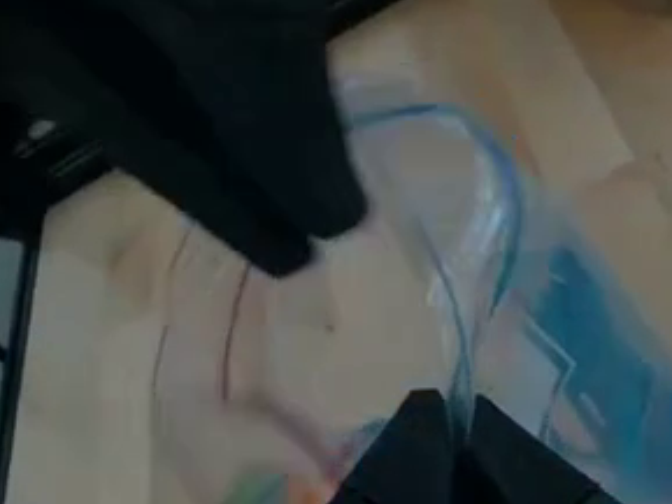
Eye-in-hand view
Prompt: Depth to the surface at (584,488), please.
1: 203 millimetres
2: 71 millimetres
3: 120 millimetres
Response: 2

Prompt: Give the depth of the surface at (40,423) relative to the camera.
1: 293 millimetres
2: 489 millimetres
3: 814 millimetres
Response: 2

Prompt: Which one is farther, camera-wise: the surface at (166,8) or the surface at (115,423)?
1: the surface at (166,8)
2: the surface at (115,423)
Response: 2

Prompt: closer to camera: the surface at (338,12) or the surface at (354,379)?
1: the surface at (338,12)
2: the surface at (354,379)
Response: 2

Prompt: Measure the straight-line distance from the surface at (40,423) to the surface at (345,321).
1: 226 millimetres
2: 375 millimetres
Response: 1

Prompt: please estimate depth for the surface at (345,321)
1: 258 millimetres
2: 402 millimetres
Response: 2

